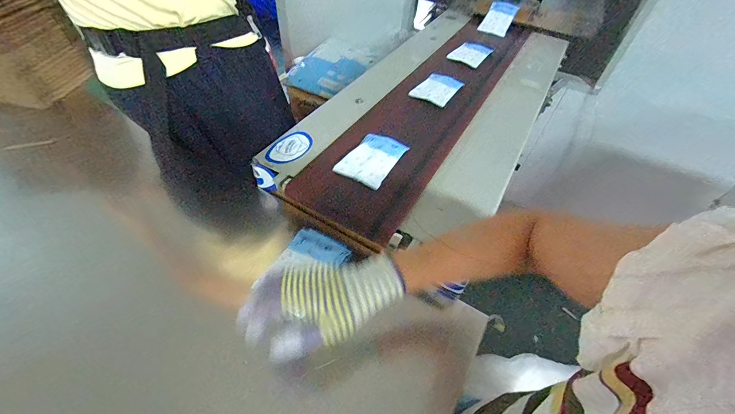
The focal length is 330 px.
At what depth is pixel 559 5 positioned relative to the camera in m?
1.05

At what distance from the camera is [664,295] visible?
0.18m

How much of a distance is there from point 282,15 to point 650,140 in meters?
1.54

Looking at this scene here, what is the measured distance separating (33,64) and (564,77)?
151.0 cm

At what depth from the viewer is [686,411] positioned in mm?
168

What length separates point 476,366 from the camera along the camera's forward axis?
62.4 centimetres

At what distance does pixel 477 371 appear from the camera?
0.62 m

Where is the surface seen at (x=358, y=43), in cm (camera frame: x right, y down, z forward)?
(-3.9, -69.2, 138.0)

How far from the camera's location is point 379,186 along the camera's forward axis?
1.792 feet

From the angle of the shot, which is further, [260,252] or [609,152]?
[609,152]

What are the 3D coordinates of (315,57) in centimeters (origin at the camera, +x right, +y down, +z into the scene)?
(-20.3, -58.0, 126.0)

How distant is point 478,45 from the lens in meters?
0.91

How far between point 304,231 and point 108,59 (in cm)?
38.9

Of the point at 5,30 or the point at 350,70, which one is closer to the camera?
the point at 5,30

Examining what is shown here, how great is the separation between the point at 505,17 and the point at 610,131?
1.945ft

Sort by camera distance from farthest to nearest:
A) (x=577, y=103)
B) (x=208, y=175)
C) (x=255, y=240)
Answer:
(x=577, y=103) → (x=255, y=240) → (x=208, y=175)

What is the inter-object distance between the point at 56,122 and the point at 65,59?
0.15 meters

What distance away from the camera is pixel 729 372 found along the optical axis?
6.13 inches

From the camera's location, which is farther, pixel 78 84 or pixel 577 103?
pixel 577 103

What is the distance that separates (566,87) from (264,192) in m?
1.12

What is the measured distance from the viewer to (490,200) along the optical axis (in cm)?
81.6

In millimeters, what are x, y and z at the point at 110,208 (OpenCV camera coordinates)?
(-710, 5, 900)

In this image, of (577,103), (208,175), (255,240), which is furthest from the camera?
(577,103)
